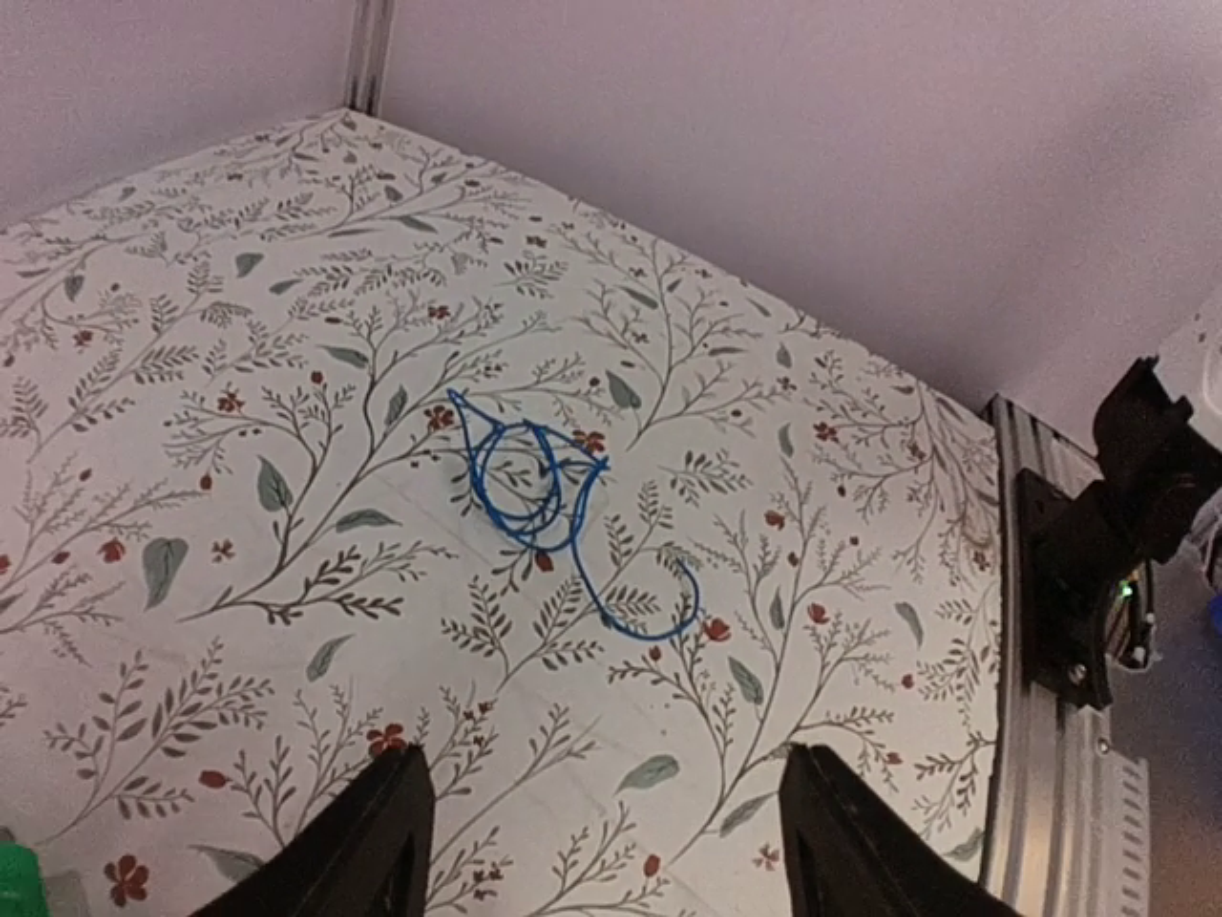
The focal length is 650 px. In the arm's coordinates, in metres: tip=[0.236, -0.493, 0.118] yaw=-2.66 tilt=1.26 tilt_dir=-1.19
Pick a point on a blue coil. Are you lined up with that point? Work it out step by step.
Blue coil: pixel (531, 493)
Spot straight below the gripper: (495, 876)
Gap right in the image ≈ 0.002 m
Gap up in the image ≈ 0.167 m
Image right, in the arm's axes = (cos(yaw), sin(yaw)) = (cos(-2.66), sin(-2.66)) = (-0.886, -0.463)
Image up, in the arm's axes = (-sin(yaw), cos(yaw)) = (0.463, -0.886)
Move = gap right * image right + gap up * image up = 0.002 * (-0.886, -0.463) + 0.167 * (0.463, -0.886) = (0.076, -0.149) m
New position = tip + move = (0.236, -0.493) + (0.076, -0.149) = (0.312, -0.642) m
Distance to move = sqrt(0.076^2 + (-0.149)^2) = 0.167 m
Lined up (within 0.02 m)? 0.167 >= 0.02, so no
